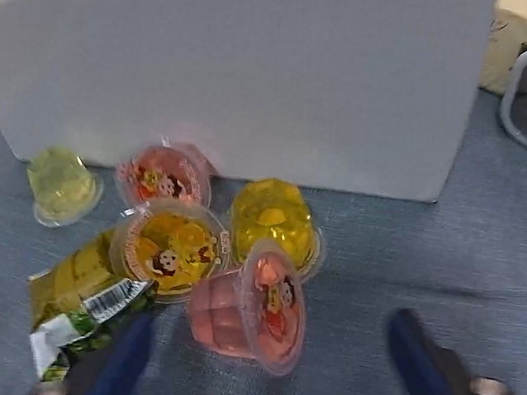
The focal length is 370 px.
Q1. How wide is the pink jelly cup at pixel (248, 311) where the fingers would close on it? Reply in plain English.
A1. 0.038 m, roughly.

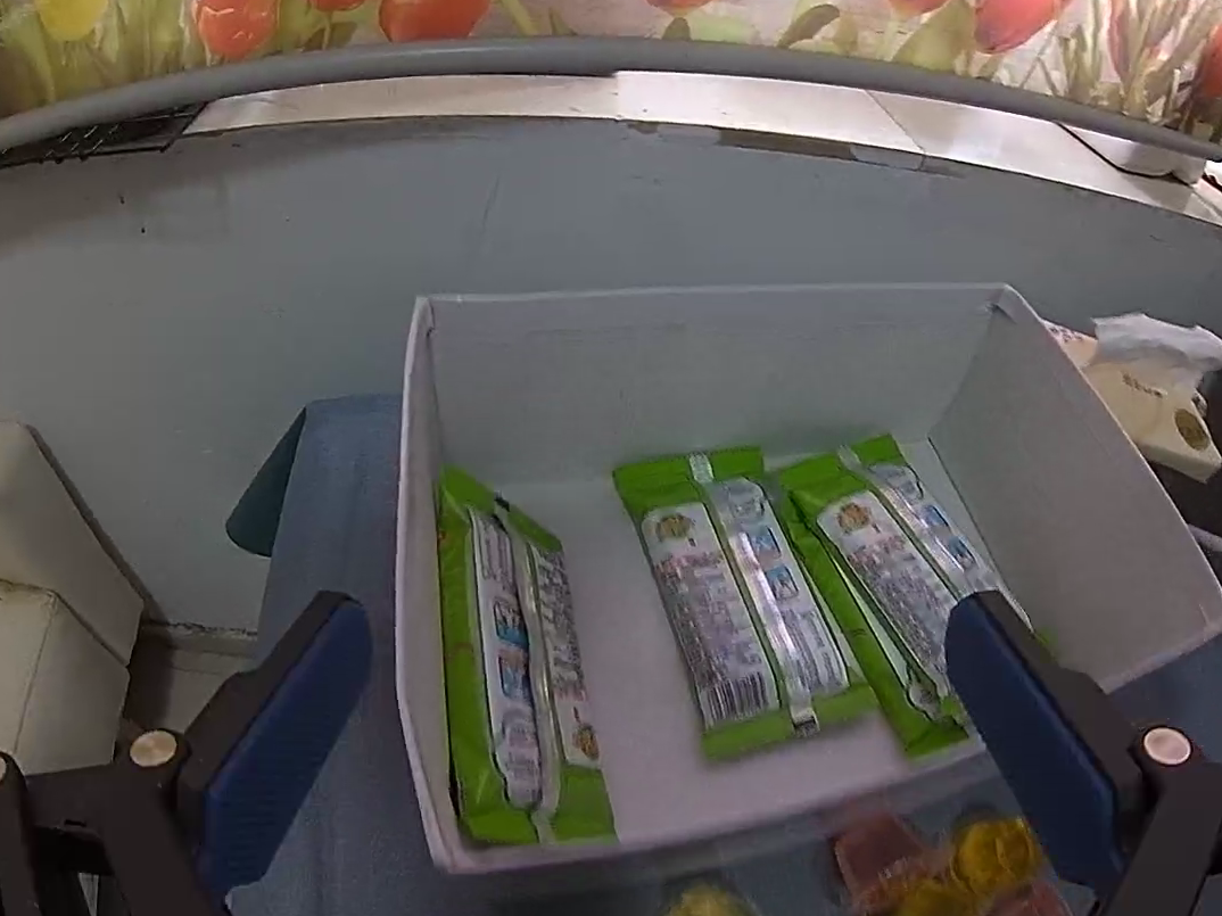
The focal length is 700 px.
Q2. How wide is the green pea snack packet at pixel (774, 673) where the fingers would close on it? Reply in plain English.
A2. 0.066 m, roughly.

